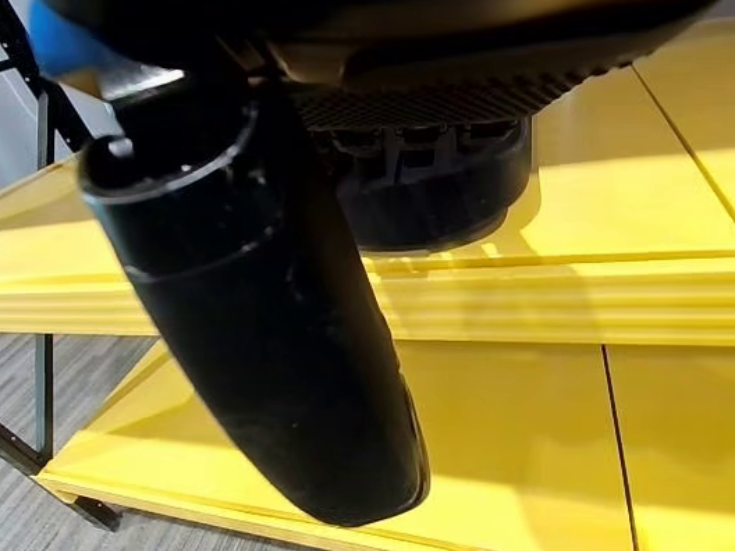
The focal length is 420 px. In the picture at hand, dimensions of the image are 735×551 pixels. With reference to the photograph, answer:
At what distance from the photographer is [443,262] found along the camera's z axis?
0.579ft

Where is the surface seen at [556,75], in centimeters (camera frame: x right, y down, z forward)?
(2.7, -2.9, 5.9)

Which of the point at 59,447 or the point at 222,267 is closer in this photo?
the point at 222,267

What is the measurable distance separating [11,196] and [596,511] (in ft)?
2.58

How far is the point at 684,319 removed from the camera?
154mm

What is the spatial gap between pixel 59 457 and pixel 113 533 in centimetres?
21.1

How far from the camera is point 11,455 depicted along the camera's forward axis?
2.274 ft

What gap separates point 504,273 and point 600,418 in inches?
17.61

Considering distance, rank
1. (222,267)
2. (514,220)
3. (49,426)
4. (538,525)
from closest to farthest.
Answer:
1. (222,267)
2. (514,220)
3. (538,525)
4. (49,426)

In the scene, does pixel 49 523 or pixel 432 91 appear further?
pixel 49 523

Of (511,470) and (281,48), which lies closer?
(281,48)

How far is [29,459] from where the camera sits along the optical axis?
0.71 meters

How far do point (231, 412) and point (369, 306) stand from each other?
0.079ft

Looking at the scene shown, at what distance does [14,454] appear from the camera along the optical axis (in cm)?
69.5

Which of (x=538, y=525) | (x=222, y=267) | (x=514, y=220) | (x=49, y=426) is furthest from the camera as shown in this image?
(x=49, y=426)

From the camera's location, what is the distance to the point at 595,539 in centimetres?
42.0

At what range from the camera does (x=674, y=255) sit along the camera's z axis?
0.496 feet

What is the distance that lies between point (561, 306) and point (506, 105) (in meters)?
0.12

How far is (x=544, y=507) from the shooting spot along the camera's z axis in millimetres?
459

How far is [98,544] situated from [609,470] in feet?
2.97

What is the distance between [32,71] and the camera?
27.83 inches

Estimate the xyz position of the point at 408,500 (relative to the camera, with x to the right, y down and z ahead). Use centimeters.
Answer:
(0.7, 3.8, 7.1)

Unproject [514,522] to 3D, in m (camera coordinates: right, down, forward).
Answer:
(0.160, 0.268, 0.454)
